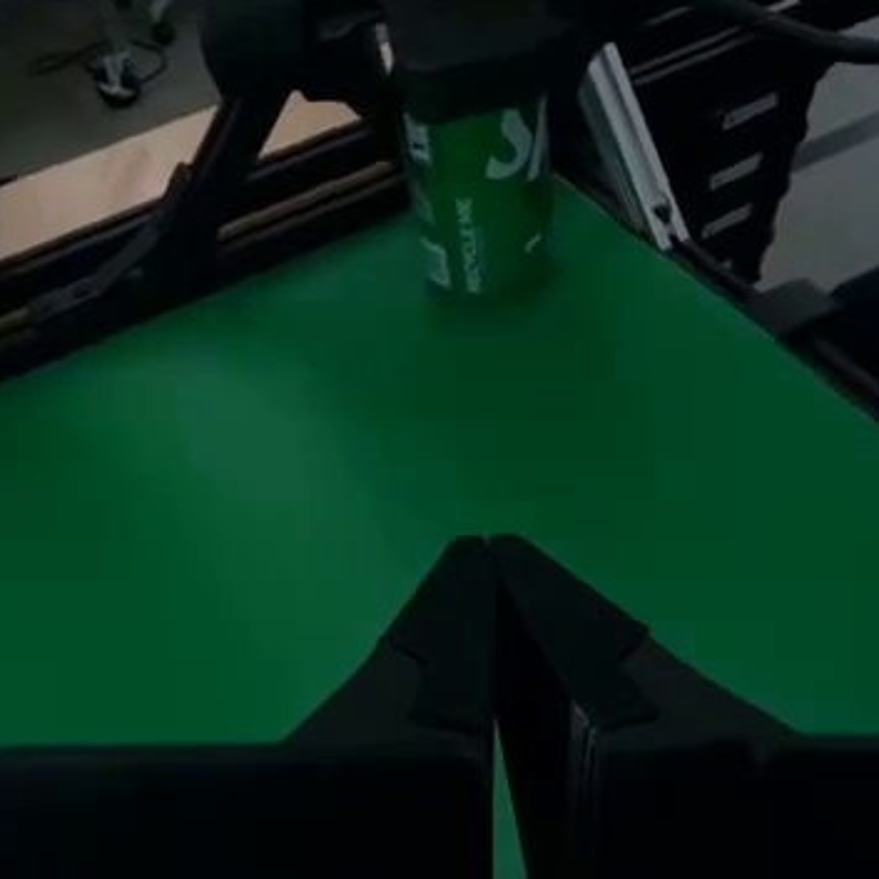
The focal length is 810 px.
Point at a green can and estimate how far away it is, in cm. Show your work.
Position in the image: (479, 155)
Opposite edges: (414, 206), (551, 194)
Apparent size = sqrt((551 - 414)**2 + (206 - 194)**2) = 138 px
Real size ~ 6.1 cm
Distance from the camera = focal length * real size / apparent size = 810 * 6.1 / 138 = 35.8 cm
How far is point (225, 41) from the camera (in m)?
0.29
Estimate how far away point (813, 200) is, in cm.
141.6
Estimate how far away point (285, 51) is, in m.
0.29
